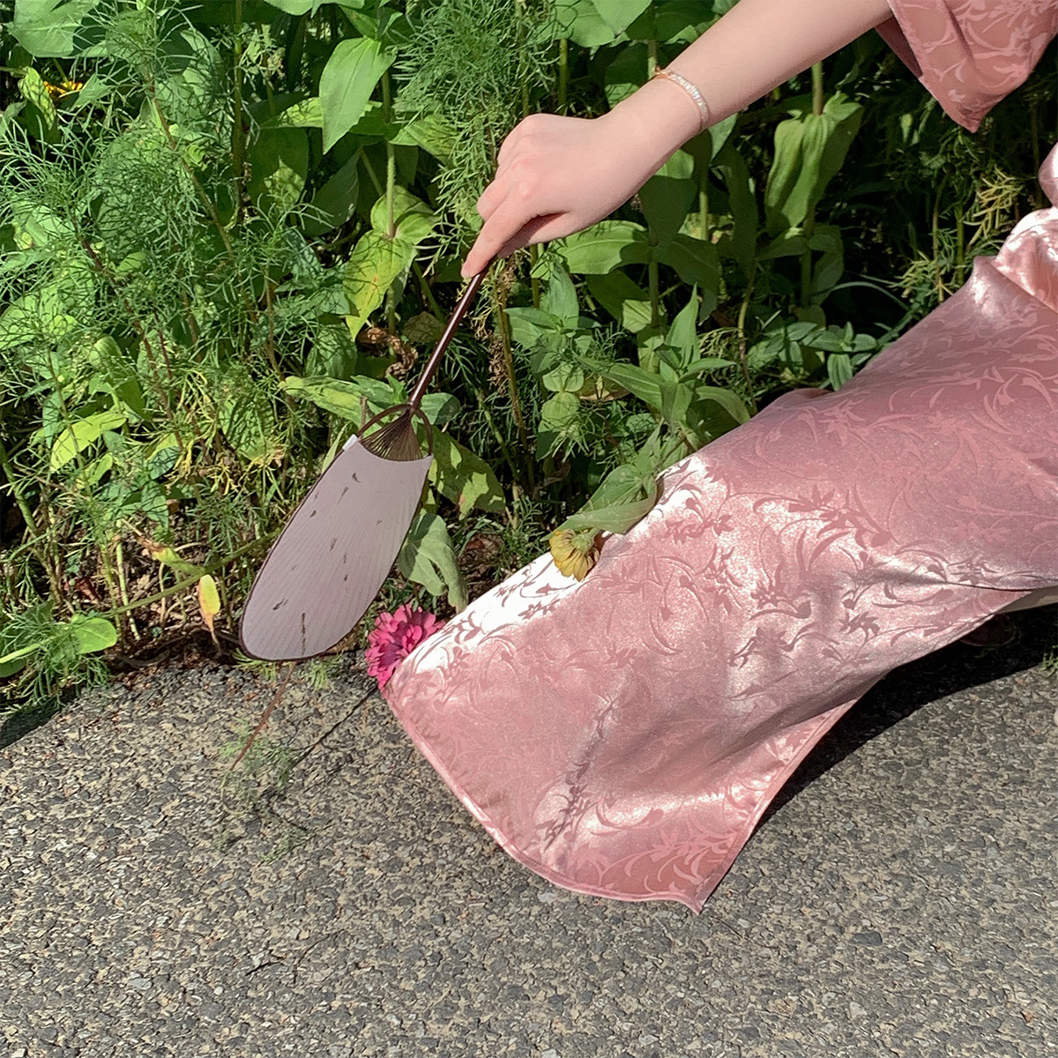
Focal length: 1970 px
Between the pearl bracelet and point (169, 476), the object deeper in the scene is point (169, 476).
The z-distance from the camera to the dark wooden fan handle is 1.37 meters.
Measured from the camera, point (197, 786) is 1.64 meters away.
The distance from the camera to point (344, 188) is 1.67 meters.
